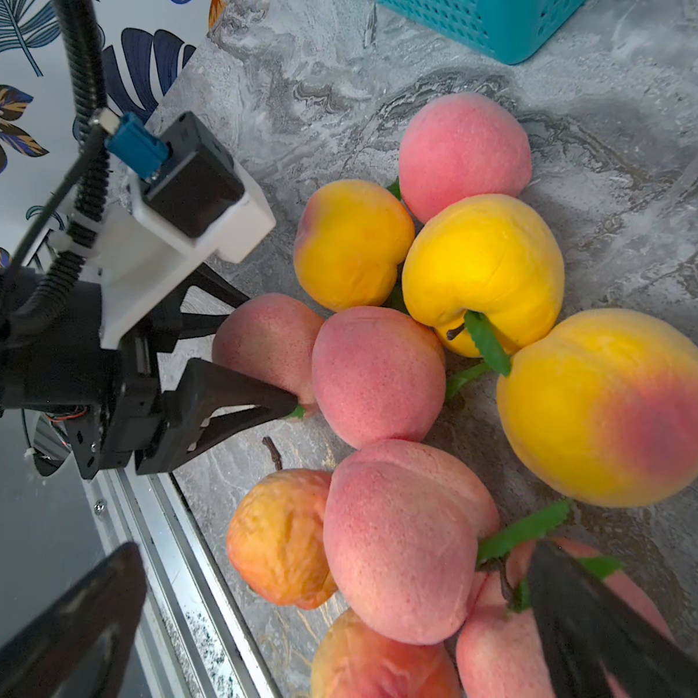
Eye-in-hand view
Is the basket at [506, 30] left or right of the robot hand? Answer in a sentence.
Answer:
The basket at [506, 30] lies to the gripper's right.
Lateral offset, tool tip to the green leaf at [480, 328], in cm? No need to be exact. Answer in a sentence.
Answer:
I need to move sideways to line up with the green leaf at [480, 328], and the move is 6 cm right.
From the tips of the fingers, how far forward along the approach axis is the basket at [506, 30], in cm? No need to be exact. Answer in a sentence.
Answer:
Only counting the approach direction, the basket at [506, 30] is forward of the fingertip plane by 25 cm.
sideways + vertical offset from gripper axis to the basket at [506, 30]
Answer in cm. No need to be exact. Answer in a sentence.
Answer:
The in-plane displacement from the gripper axis to the basket at [506, 30] amounts to 11 cm right and 14 cm up.
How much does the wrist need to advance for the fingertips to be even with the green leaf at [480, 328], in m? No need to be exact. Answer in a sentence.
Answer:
Projected onto the approach axis, the distance from the fingertips to the green leaf at [480, 328] comes to 0.11 m.
